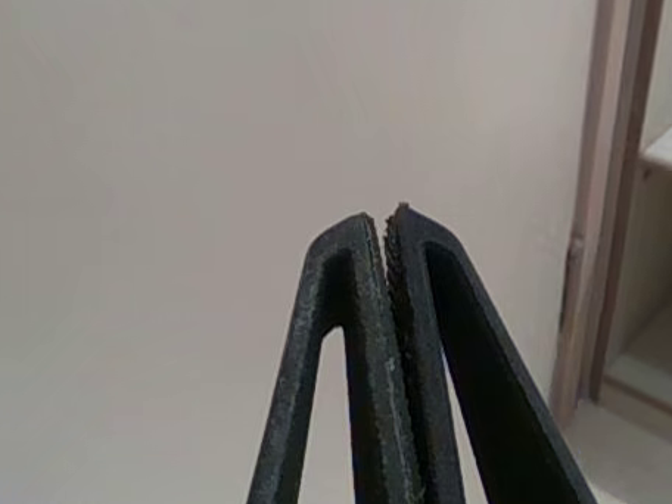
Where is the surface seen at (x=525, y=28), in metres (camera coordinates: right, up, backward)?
(0.142, 0.168, -0.735)

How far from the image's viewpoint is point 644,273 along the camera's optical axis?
1.142m

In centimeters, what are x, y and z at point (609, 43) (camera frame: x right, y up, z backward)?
(25.3, 19.4, -90.9)

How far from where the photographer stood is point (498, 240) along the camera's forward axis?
0.813m

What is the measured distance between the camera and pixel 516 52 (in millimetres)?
728

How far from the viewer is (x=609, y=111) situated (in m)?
0.955

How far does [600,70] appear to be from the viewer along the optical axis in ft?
3.028

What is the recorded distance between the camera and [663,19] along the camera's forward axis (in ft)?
3.038

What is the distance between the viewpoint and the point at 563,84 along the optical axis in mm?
864

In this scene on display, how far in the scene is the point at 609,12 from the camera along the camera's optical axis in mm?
893

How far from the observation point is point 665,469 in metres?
1.143

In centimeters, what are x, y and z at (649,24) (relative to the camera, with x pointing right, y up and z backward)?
(29.2, 21.4, -91.7)
